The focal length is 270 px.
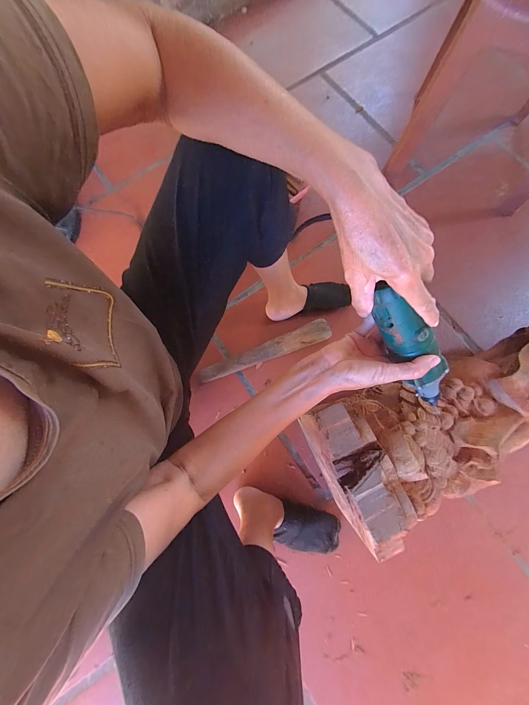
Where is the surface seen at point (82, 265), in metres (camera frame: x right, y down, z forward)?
(-0.150, -0.072, 0.220)

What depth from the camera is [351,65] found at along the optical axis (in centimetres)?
89.2

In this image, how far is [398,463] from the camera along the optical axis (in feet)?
1.143

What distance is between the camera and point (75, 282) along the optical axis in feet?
0.715

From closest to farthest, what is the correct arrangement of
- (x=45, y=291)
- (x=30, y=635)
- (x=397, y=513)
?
(x=30, y=635) < (x=45, y=291) < (x=397, y=513)

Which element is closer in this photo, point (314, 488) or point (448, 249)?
point (314, 488)

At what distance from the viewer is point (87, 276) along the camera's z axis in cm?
22.6

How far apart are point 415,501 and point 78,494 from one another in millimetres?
386

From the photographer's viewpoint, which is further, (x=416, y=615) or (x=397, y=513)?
(x=416, y=615)

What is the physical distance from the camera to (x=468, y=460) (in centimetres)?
37.4

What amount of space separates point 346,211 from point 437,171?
33.74 inches

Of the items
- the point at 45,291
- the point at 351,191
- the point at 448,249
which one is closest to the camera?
the point at 45,291

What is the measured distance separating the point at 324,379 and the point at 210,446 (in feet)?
0.525

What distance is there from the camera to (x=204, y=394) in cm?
65.0

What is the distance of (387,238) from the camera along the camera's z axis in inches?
8.77

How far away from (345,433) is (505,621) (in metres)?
0.613

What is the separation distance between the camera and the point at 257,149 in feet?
0.762

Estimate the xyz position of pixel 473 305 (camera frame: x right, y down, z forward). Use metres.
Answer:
(0.561, -0.127, 0.712)

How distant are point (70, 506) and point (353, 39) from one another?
4.745 feet

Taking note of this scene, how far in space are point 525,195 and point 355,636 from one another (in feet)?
3.725

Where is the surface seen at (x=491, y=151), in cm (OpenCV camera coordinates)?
(67.7, -60.0, 79.1)

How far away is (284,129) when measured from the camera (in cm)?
21.3

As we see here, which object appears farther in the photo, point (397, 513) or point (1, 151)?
point (397, 513)
